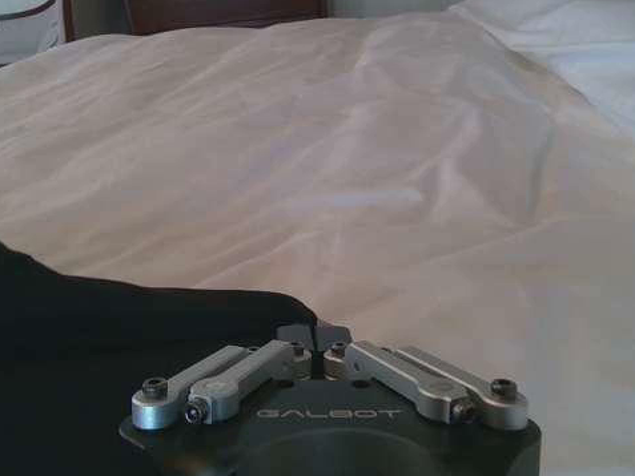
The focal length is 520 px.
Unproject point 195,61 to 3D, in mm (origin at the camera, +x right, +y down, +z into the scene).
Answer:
(-229, -330, 949)

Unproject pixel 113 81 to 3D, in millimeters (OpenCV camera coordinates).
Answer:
(-333, -256, 823)

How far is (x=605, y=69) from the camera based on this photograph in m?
0.528

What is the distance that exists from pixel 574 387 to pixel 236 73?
2.399ft

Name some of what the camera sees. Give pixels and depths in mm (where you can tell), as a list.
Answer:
- T-shirt [25, 386]
- bed [423, 158]: 460 mm

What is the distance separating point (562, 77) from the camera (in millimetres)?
643

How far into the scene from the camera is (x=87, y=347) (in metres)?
0.263

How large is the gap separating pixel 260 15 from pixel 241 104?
2328 mm

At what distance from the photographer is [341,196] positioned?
420 mm

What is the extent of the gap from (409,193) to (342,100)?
0.253m

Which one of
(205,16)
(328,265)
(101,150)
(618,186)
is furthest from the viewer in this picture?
(205,16)

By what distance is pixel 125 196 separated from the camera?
44.6 cm

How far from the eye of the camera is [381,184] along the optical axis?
427mm

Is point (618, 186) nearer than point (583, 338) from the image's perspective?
No

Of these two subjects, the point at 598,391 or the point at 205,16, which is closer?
the point at 598,391

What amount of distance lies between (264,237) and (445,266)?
139 millimetres

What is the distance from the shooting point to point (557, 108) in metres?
0.592

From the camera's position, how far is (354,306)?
28.1 centimetres
